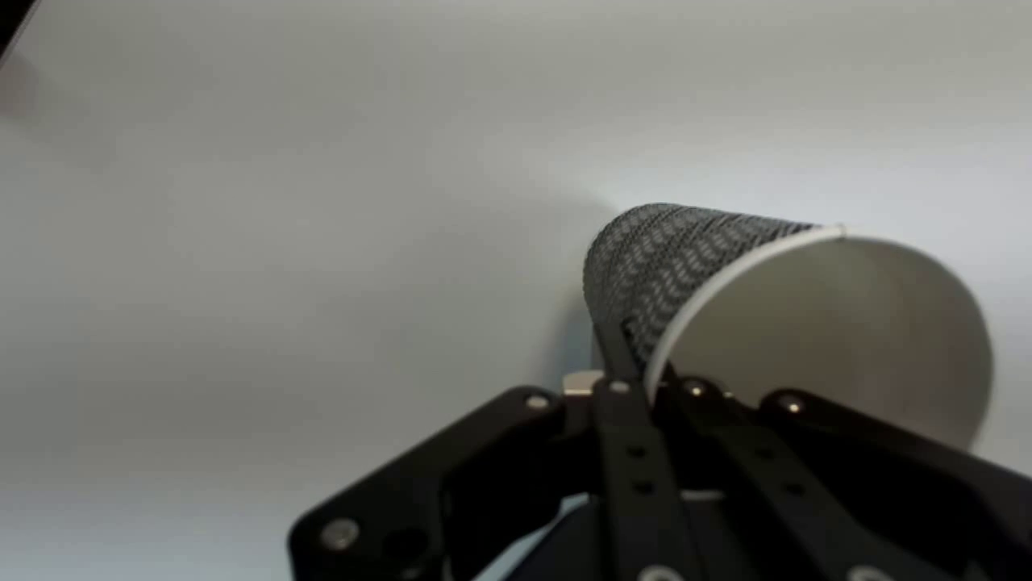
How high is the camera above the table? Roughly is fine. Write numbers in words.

two hundred eighty-one millimetres

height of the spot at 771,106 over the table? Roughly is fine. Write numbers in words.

zero millimetres

